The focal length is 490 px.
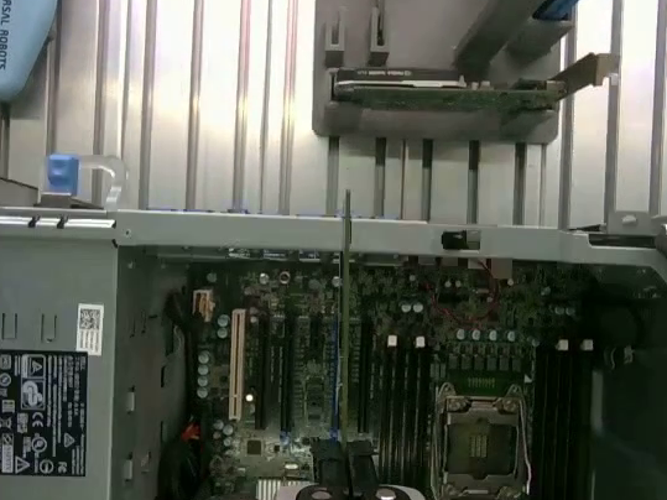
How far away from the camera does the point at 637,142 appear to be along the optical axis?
432 millimetres

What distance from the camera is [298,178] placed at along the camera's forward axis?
0.415 metres

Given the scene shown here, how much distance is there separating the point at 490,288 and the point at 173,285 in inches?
9.77

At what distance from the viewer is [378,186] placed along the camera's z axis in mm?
419

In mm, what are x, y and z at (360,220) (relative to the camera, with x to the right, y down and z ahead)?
(13, -14, 246)

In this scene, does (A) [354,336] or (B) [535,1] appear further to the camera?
(A) [354,336]

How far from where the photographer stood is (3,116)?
15.93 inches

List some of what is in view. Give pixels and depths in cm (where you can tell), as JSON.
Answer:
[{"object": "processor socket", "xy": [478, 448], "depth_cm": 39.1}, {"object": "ram", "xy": [345, 318]}]

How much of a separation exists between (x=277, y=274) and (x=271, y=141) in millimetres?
113

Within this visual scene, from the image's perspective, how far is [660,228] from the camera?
268 mm

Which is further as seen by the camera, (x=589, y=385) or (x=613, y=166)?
(x=613, y=166)

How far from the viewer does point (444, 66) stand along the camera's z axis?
417 millimetres

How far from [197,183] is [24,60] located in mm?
160

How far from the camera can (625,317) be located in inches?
14.18

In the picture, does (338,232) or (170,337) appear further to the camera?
(170,337)

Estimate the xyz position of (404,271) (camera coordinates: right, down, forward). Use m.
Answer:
(0.057, 0.018, 0.397)

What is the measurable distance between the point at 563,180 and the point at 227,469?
373mm

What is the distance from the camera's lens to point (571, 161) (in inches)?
16.82
